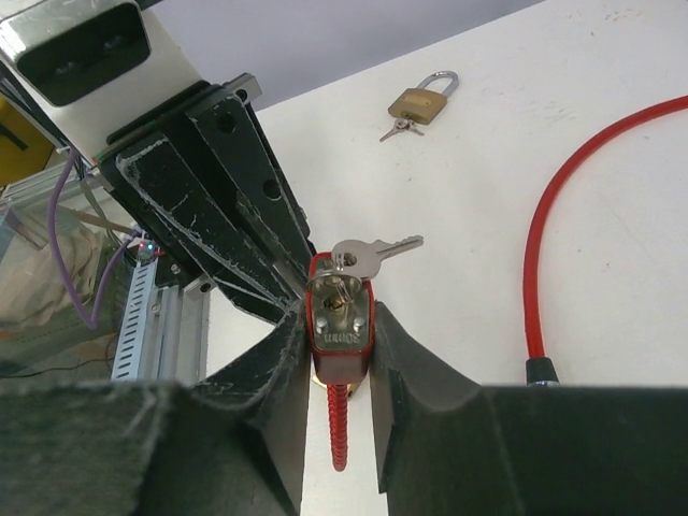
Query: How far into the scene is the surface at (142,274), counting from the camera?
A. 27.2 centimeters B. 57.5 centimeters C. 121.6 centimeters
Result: B
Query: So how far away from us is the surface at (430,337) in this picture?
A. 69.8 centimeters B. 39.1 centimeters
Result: B
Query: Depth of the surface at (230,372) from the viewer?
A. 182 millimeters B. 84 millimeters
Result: B
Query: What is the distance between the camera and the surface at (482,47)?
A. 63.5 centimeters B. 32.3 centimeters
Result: A
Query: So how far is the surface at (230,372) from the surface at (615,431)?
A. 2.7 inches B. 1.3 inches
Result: A
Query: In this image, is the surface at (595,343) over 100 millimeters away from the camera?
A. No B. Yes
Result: B
